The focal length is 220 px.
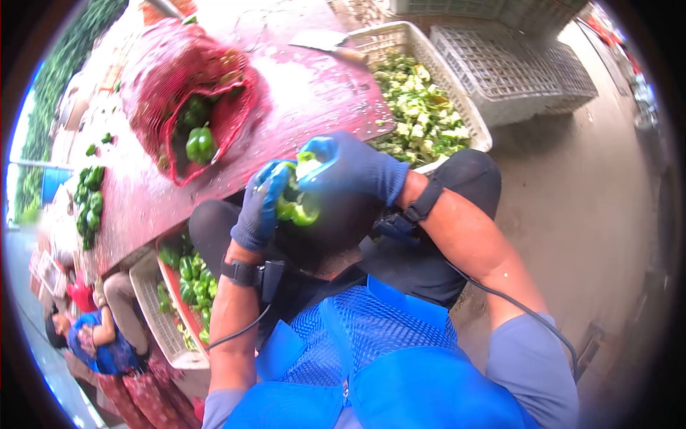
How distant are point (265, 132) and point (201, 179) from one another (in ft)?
0.71

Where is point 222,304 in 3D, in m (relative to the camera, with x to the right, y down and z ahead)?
(-0.182, 0.133, 0.287)

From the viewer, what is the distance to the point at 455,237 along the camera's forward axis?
26.1cm

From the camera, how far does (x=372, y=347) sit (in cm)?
22.3

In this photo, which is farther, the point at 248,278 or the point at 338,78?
the point at 338,78

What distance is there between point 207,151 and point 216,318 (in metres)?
0.38

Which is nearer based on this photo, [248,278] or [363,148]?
[363,148]

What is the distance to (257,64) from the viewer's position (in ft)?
1.58

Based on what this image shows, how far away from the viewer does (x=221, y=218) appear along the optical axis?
37.2 centimetres

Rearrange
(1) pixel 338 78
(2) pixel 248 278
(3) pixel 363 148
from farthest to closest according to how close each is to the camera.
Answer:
(1) pixel 338 78 > (2) pixel 248 278 > (3) pixel 363 148

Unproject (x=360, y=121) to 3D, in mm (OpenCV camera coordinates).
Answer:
(44, -207, 432)

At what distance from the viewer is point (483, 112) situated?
0.52 meters

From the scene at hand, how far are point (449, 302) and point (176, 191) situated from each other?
727 mm

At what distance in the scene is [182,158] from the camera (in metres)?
0.49

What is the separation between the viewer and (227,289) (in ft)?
0.96

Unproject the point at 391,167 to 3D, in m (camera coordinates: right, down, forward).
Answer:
(0.067, -0.066, 0.272)

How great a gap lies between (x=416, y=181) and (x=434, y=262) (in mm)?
142

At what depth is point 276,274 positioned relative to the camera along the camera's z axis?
1.064ft

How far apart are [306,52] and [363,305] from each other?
0.59m

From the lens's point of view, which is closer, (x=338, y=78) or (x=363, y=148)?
(x=363, y=148)

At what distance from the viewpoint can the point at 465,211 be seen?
0.25m

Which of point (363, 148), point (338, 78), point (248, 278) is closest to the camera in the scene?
point (363, 148)

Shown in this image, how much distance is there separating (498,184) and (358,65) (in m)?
0.40
